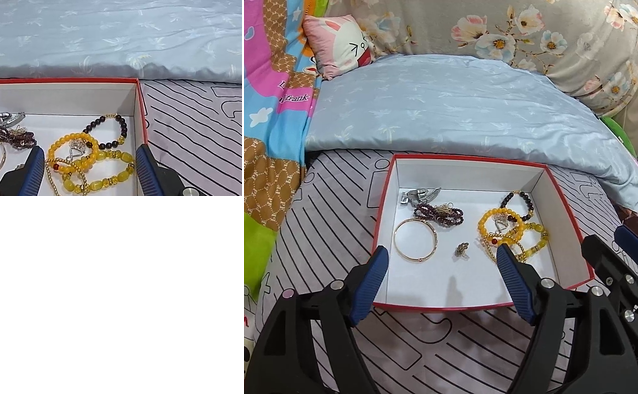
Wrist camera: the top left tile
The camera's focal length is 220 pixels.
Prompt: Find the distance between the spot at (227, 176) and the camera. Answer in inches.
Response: 9.6 in

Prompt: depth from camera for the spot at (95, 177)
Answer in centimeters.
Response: 24.4 cm

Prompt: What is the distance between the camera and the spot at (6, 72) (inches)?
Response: 14.2 in

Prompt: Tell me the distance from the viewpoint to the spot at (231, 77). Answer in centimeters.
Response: 37.4 cm

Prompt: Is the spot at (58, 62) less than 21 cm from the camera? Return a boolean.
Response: False

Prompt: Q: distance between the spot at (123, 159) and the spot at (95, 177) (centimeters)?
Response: 4.0 cm

